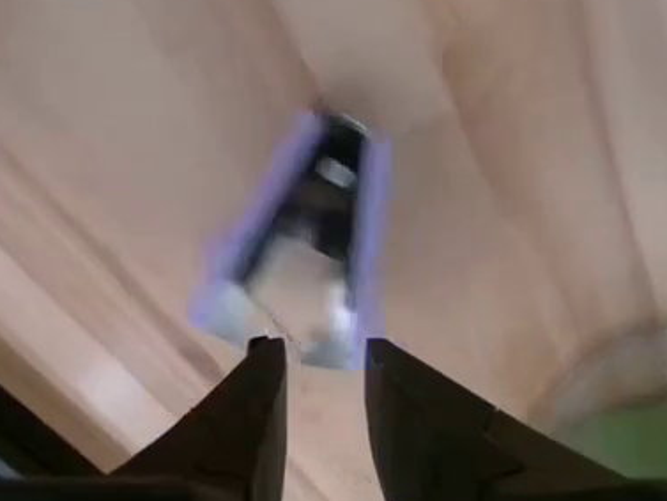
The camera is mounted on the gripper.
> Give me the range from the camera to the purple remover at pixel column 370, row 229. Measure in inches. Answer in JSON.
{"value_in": 5.3}
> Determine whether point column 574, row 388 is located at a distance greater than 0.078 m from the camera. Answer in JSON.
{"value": true}
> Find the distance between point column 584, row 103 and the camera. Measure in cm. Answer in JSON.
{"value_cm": 11.7}
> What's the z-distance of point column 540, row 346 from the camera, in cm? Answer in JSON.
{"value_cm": 15.4}
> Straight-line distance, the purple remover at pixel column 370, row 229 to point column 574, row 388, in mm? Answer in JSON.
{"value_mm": 76}
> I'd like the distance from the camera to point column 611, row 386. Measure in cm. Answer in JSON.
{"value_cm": 15.9}
